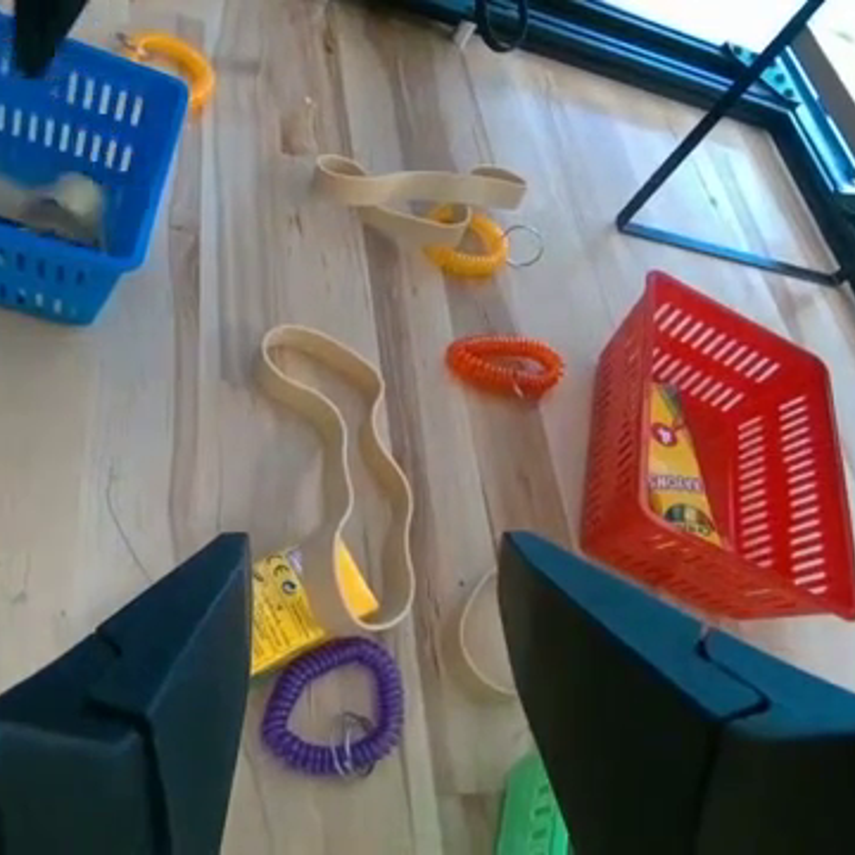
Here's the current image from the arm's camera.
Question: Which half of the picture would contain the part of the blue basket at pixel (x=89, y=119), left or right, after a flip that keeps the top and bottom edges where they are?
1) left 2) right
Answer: 2) right

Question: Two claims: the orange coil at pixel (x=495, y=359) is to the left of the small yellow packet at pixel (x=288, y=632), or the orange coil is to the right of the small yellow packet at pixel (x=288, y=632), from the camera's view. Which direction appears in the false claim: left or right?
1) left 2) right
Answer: 1) left

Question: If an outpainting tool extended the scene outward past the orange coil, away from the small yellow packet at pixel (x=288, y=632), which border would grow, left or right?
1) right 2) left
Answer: 1) right

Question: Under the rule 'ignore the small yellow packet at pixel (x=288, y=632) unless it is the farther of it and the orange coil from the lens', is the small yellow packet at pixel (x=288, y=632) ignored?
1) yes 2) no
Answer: 1) yes

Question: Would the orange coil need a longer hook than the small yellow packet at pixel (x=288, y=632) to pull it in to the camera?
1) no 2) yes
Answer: 2) yes

